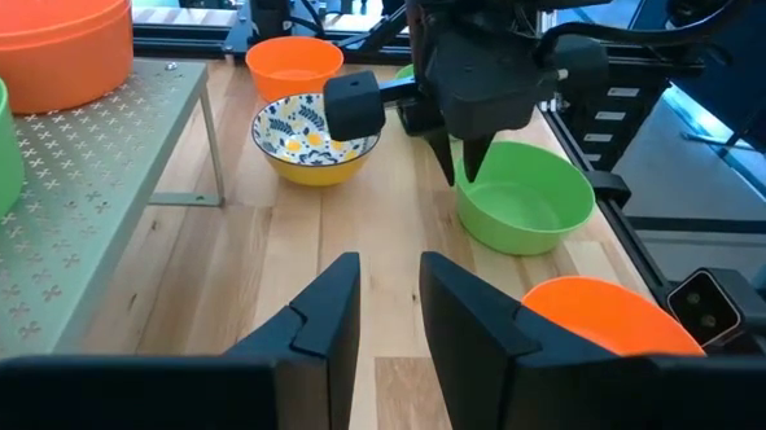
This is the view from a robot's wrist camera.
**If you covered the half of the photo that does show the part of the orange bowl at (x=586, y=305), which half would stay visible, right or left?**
Left

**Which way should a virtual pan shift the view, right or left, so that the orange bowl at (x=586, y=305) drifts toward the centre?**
Right

